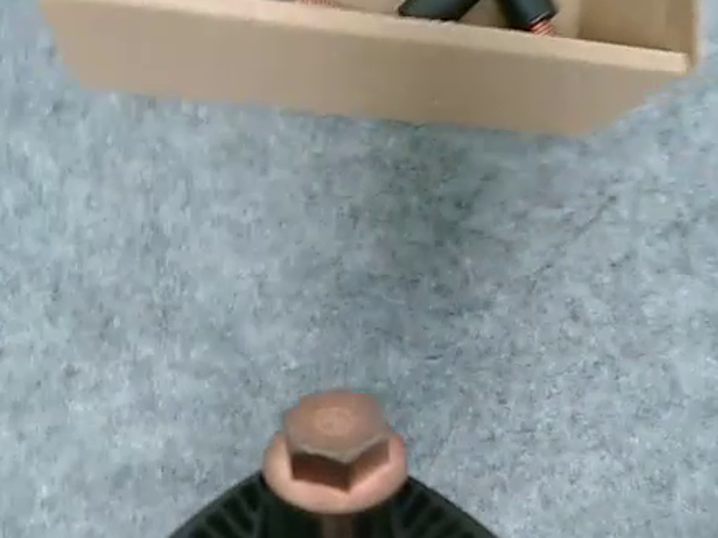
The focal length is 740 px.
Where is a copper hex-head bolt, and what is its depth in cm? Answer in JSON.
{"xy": [336, 459], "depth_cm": 11.4}
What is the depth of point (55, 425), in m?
0.248
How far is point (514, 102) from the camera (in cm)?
25.7
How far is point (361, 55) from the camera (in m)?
0.223
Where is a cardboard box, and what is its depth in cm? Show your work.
Position in the image: (135, 32)
Endpoints: (58, 46), (697, 46)
Apparent size = 697 - 58 = 639 px
Real size ≈ 19.3 cm
Distance = focal length × real size / apparent size = 740 × 19.3 / 639 = 22.4 cm
